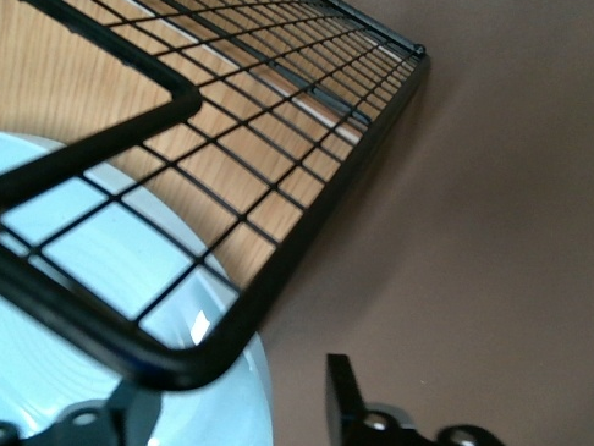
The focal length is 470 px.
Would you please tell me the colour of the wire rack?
Black.

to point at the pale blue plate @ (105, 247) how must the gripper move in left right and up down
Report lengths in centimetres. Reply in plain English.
Aligning the claw with the pale blue plate @ (105, 247) in the gripper frame takes 4.9 cm left and 4.5 cm up.

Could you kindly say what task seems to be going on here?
The gripper seems to be positioned near a wire rack and a plate, perhaps to handle one of them, though the exact task isn't clear.

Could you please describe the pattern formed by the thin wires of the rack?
The thin wires cross each other to form a grid.

